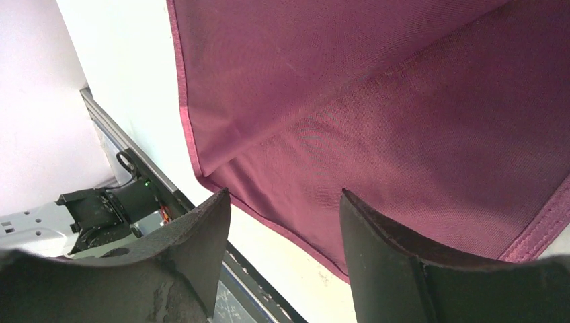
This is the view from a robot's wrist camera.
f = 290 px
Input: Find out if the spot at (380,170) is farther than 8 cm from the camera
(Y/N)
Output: Y
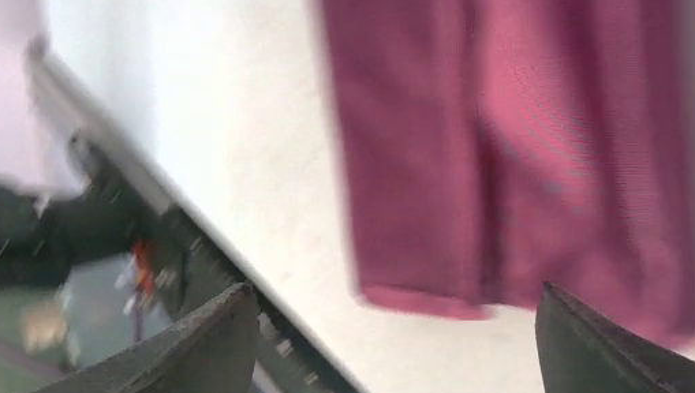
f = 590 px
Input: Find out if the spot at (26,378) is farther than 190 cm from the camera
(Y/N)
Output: N
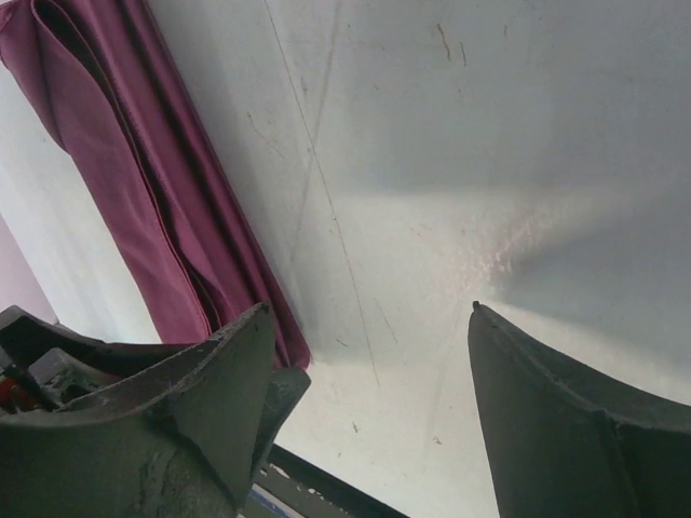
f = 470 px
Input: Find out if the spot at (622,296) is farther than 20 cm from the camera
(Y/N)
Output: N
